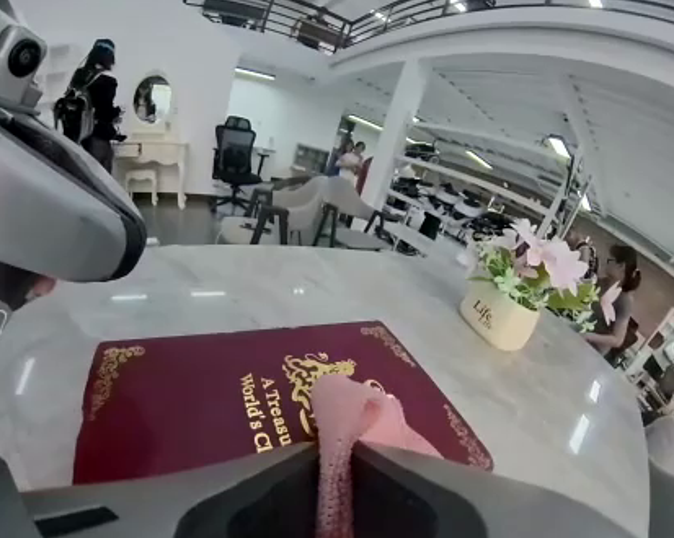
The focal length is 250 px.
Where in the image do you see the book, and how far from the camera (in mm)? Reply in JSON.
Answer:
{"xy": [195, 388], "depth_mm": 113}

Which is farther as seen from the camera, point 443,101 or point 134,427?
point 443,101

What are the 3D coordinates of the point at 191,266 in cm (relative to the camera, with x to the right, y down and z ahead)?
(-19.5, -0.9, 30.8)

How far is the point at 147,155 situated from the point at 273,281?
322.8 cm

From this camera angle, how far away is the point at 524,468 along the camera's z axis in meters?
0.15

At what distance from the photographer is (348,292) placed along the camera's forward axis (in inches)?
13.99

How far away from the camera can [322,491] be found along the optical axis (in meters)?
0.07

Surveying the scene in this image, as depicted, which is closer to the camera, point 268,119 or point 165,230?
point 165,230

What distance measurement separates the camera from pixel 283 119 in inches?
169.75

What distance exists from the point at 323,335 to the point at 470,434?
0.425ft

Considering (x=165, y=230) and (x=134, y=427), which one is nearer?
(x=134, y=427)

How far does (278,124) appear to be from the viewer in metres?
4.31

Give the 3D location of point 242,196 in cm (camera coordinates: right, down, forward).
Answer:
(-124.3, -99.1, 319.6)

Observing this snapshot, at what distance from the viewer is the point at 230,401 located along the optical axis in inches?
4.46

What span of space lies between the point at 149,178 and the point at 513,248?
3516 mm

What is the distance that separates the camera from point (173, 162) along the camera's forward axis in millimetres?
2577

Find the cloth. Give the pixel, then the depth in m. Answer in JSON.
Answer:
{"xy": [345, 419], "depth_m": 0.085}

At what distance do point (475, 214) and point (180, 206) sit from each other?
322.8 cm

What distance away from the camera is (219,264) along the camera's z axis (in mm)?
330
